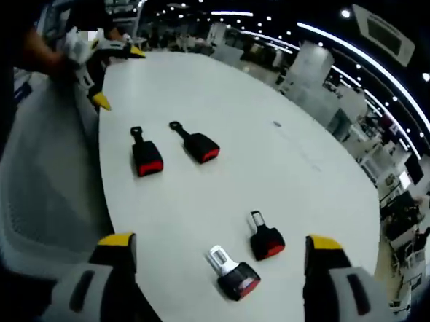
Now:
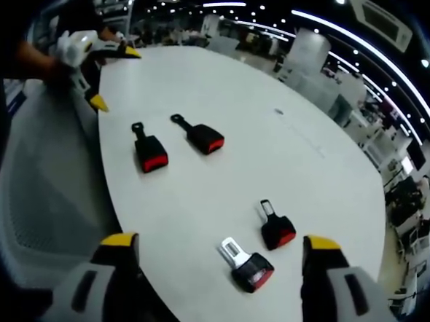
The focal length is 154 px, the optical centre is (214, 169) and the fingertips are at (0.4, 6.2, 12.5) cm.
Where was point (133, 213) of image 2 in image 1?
[128, 215]
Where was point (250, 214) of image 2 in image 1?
[240, 224]
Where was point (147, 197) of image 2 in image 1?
[141, 201]
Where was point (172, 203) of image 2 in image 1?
[164, 209]
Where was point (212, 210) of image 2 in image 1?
[203, 218]
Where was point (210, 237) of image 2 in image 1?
[201, 244]
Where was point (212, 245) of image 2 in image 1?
[200, 252]
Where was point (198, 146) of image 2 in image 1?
[194, 155]
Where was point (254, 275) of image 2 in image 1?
[240, 284]
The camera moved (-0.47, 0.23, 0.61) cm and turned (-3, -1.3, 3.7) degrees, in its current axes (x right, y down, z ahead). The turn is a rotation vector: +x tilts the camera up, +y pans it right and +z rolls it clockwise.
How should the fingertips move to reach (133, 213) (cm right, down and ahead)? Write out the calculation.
Match in image 1: (128, 215)
Lens distortion: too large to triangulate
Depth ≈ 20.5 cm
Right of the camera ≈ -12.2 cm
Down from the camera ≈ 6.6 cm
From the fingertips = (right, down, depth) - fingertips = (-12.2, 6.6, 20.5) - (0.4, 6.2, 12.5) = (-12.6, 0.4, 8.0) cm
Between the fingers? no
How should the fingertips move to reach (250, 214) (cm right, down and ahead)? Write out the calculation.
Match in image 1: (240, 224)
Lens distortion: small
With the camera's turn undone = (240, 224) rotated by (3, 1.3, -3.7) degrees = (246, 213)
Shift in x = 246 - 250 = -4 px, too small to triangulate
Depth ≈ 24.8 cm
Right of the camera ≈ 6.1 cm
Down from the camera ≈ 7.6 cm
From the fingertips = (right, down, depth) - fingertips = (6.1, 7.6, 24.8) - (0.4, 6.2, 12.5) = (5.7, 1.4, 12.3) cm
Between the fingers? no
